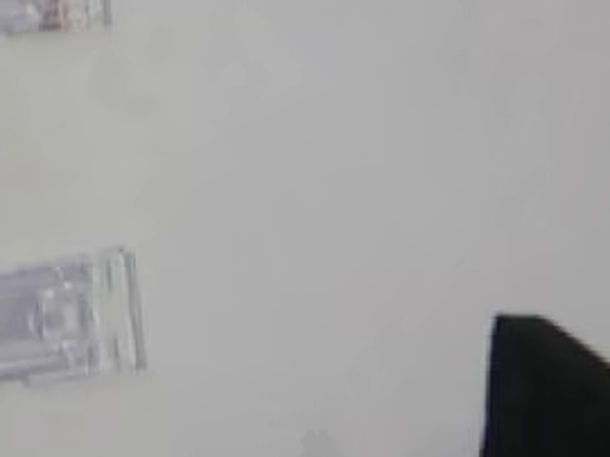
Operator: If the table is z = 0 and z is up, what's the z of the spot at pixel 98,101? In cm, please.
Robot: 0.0 cm
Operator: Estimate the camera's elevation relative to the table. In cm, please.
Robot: 34.2 cm
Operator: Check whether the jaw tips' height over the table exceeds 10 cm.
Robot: yes
